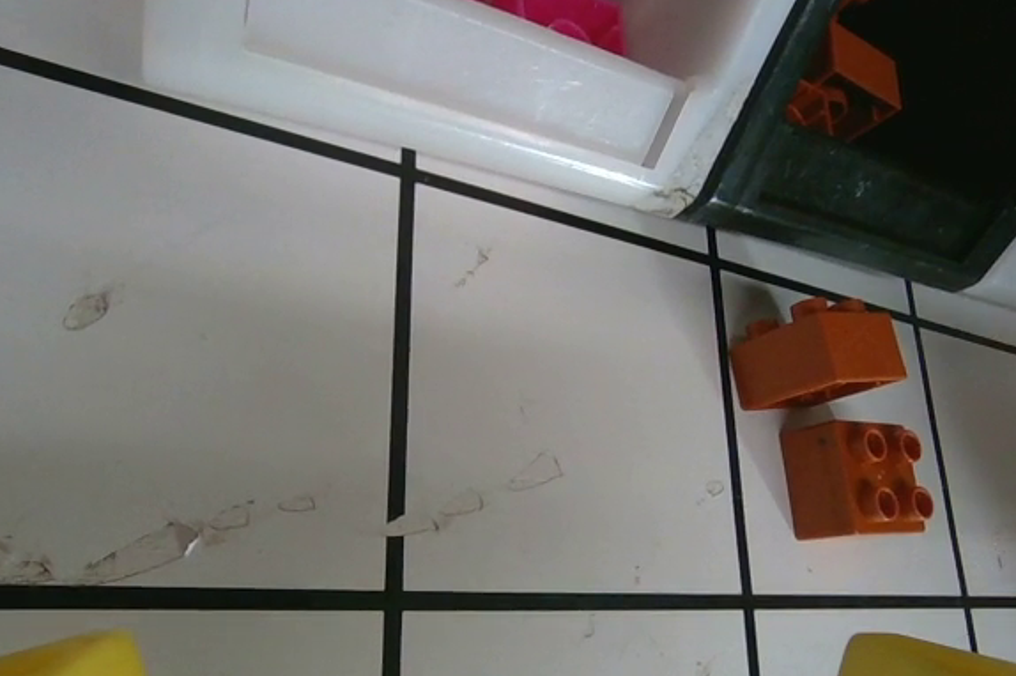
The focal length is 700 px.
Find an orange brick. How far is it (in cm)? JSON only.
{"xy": [848, 471], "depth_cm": 18.8}
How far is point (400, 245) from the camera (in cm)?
16.4
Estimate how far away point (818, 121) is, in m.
0.214
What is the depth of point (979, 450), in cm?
25.5
